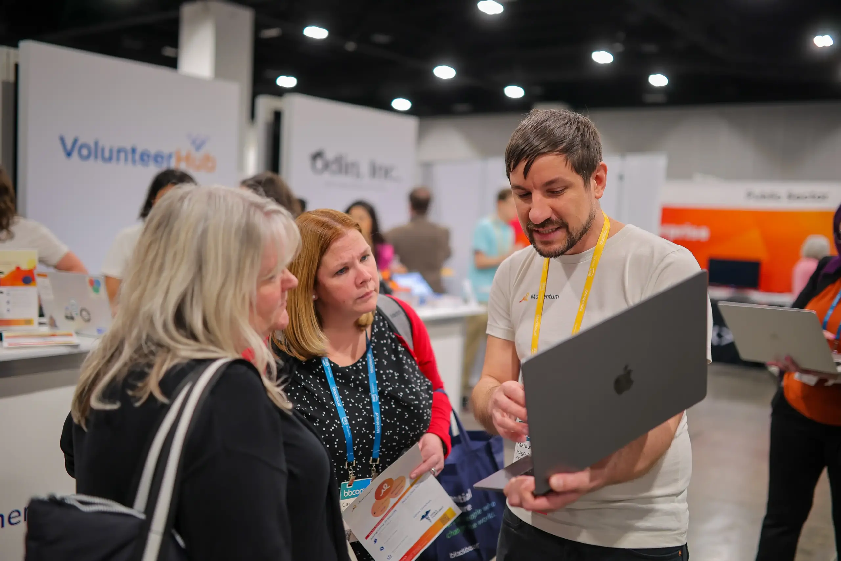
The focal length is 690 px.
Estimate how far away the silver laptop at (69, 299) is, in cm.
310.5
